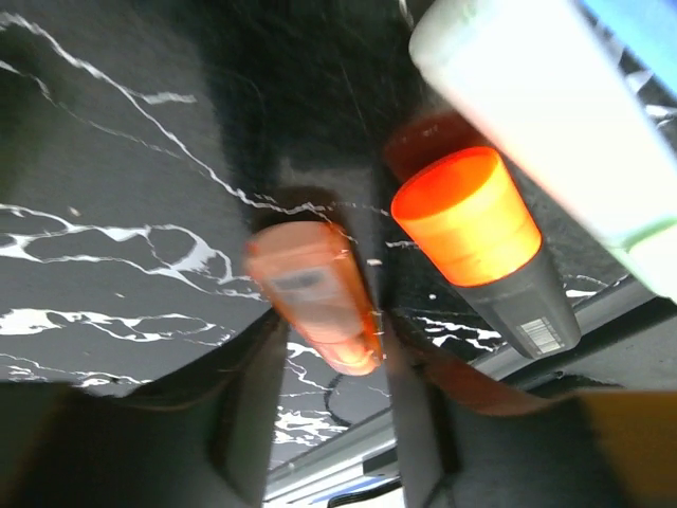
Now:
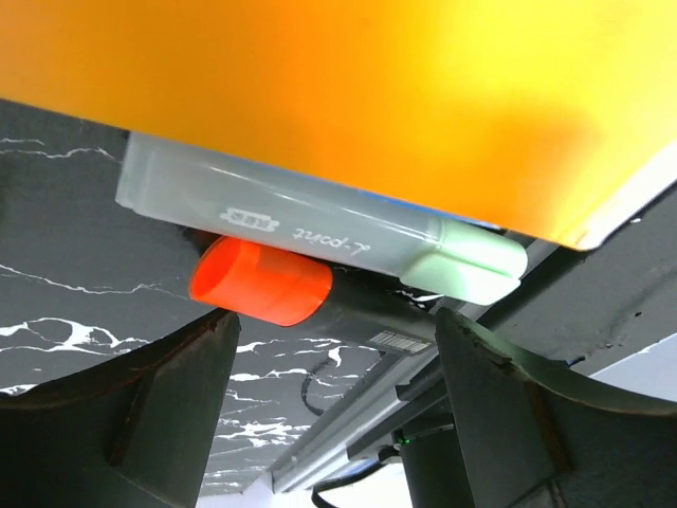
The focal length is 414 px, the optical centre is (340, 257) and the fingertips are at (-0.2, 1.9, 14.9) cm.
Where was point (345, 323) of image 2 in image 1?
[526, 296]
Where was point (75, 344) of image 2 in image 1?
[182, 270]
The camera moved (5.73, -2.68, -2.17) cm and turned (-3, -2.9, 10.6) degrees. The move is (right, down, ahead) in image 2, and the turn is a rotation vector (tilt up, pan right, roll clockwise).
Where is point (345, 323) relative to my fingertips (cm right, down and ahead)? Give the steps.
Same point in image 1: (526, 296)
Lens distortion: small
Without the rotation = (526, 296) rotated by (3, 2.9, -10.6) degrees = (554, 237)
Parallax in x = 554 - 345 = 209 px
Pixels from centre = 554 - 340 = 214 px
Depth = (focal length * move right - pixels from centre * move ahead) / parallax = (414 * 5.73 - 214 * (-2.17)) / 209 = (2372.22 - (-464.38)) / 209 = 2836.6 / 209 = 13.6 cm
Right of the camera = (x - centre x) * depth / focal length = (345 - 340) * 13.6 / 414 = 0.2 cm
Down from the camera = (y - centre y) * depth / focal length = (323 - 257) * 13.6 / 414 = 2.2 cm
Offset = (right, down, depth) - fingertips = (0.2, 2.2, 13.6) - (-0.2, 1.9, 14.9) = (0.4, 0.3, -1.3) cm
Between the fingers? yes
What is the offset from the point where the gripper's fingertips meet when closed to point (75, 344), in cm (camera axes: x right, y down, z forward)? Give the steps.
Same point in image 1: (182, 270)
Lens distortion: small
Without the rotation = (182, 270) rotated by (3, 2.9, -10.6) degrees = (209, 275)
Parallax in x = 209 - 75 = 134 px
Pixels from centre = 209 - 340 = -131 px
Depth = (focal length * move right - pixels from centre * move ahead) / parallax = (414 * 5.73 - (-131) * (-2.17)) / 134 = (2372.22 - 284.27) / 134 = 2087.95 / 134 = 15.6 cm
Right of the camera = (x - centre x) * depth / focal length = (75 - 340) * 15.6 / 414 = -10.0 cm
Down from the camera = (y - centre y) * depth / focal length = (344 - 257) * 15.6 / 414 = 3.3 cm
Offset = (right, down, depth) - fingertips = (-10.0, 3.3, 15.6) - (-0.2, 1.9, 14.9) = (-9.8, 1.4, 0.7) cm
Between the fingers? no
